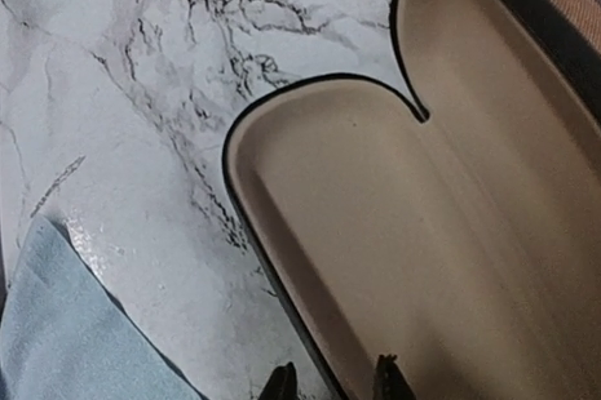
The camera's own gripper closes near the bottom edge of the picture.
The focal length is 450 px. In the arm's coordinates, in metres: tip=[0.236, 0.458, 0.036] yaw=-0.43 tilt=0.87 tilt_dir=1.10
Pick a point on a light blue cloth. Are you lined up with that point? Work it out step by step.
Light blue cloth: pixel (75, 395)
Where the gripper would land if it went straight down: (335, 385)
Error right in the image: about -0.080 m
Error up in the image: about -0.011 m
Image right, in the arm's axes = (cos(yaw), sin(yaw)) = (cos(-0.43), sin(-0.43)) = (0.909, -0.417)
Image up, in the arm's axes = (-sin(yaw), cos(yaw)) = (0.417, 0.909)
Move = error right * image right + error up * image up = -0.080 * (0.909, -0.417) + (-0.011) * (0.417, 0.909) = (-0.077, 0.023) m
Goal = tip + move = (0.236, 0.458) + (-0.077, 0.023) = (0.159, 0.481) m
Length of the move = sqrt((-0.077)^2 + 0.023^2) = 0.080 m
Lined up (within 0.02 m)? 0.080 >= 0.02, so no
